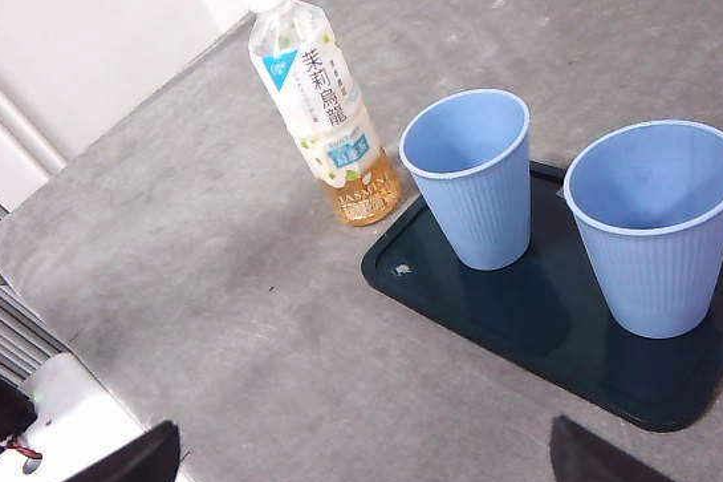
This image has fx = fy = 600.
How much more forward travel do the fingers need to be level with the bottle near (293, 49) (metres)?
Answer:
0.316m
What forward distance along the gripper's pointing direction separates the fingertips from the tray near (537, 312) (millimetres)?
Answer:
268mm
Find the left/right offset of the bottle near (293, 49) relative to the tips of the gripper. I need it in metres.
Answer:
left: 0.046m
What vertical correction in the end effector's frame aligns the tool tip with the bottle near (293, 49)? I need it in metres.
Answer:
up: 0.079m
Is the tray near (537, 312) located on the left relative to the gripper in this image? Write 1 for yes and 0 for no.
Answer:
0
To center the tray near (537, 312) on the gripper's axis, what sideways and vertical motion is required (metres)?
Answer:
right: 0.117m, down: 0.086m
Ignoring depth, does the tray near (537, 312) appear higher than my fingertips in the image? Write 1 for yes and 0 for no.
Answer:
1
